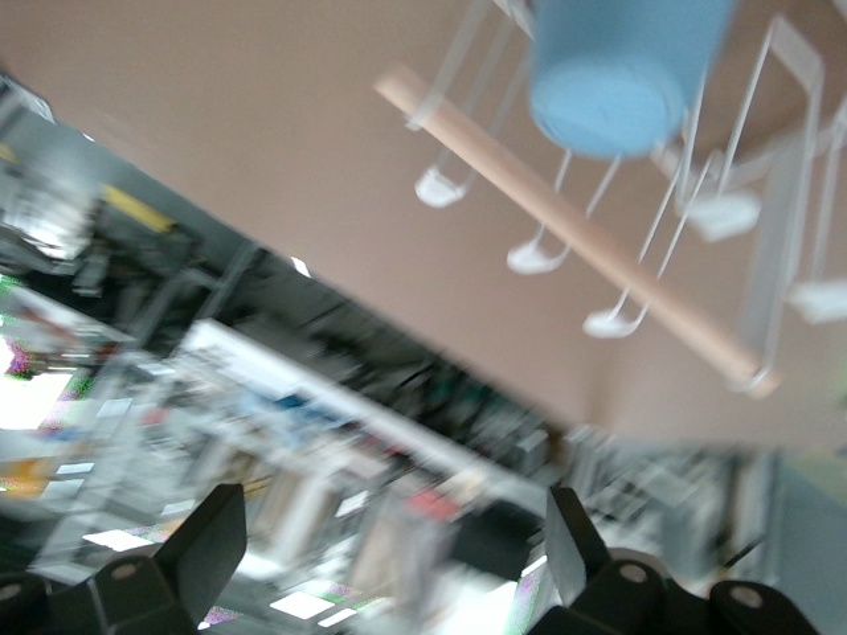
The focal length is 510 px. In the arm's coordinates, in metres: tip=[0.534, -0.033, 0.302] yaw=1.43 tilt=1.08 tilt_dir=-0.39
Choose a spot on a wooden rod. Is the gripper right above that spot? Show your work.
Wooden rod: pixel (571, 226)
Spot straight below the gripper: (525, 214)
Error right in the image ≈ 0.020 m
Error up in the image ≈ -0.001 m
Image right, in the arm's axes = (cos(yaw), sin(yaw)) = (cos(1.43), sin(1.43)) = (0.140, 0.990)
Image up, in the arm's axes = (-sin(yaw), cos(yaw)) = (-0.990, 0.140)
Move = error right × image right + error up × image up = 0.020 × (0.140, 0.990) + (-0.001) × (-0.990, 0.140) = (0.004, 0.020) m
New position = tip + move = (0.534, -0.033) + (0.004, 0.020) = (0.538, -0.013) m
Distance to move = √(0.004² + 0.020²) = 0.02040 m
Lined up (within 0.02 m)? 0.02040 ≥ 0.02, so no
